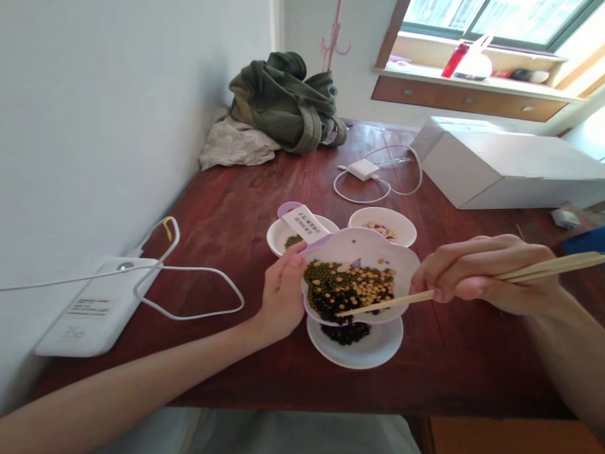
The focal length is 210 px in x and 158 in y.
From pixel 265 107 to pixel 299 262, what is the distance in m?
0.57

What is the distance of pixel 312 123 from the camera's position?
1.663 ft

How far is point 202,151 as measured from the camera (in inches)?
20.21

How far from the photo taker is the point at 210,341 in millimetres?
227

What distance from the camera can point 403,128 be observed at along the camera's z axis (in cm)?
79.9

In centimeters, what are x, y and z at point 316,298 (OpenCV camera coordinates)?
(1.7, 11.2, 24.6)

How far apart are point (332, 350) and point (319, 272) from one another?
121 mm

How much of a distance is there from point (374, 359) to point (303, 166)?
1.713 feet

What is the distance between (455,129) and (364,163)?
269mm

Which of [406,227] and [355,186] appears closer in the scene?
[406,227]

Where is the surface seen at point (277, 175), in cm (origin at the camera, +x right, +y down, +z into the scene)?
(-5.9, -16.4, 50.8)

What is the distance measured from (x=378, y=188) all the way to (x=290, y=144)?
280 millimetres

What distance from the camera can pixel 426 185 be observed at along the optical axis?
20.95 inches

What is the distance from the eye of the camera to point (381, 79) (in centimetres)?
141.4

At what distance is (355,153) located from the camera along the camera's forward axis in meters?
0.61

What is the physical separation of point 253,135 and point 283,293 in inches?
19.21

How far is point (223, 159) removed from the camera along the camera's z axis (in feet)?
1.65

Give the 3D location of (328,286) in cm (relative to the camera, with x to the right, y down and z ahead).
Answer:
(3.3, 9.7, 25.2)

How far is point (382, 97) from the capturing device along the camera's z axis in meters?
1.46

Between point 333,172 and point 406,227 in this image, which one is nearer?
point 406,227
